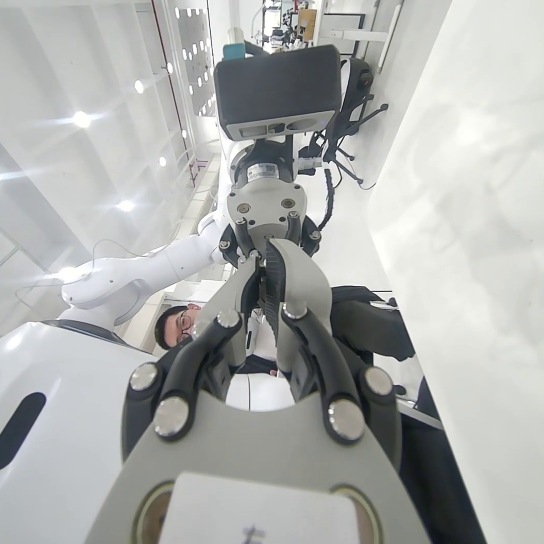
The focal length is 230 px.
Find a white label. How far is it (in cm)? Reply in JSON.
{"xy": [210, 509], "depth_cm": 4.5}
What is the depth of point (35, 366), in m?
0.298
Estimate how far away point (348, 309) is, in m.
0.838
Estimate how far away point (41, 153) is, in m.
3.650
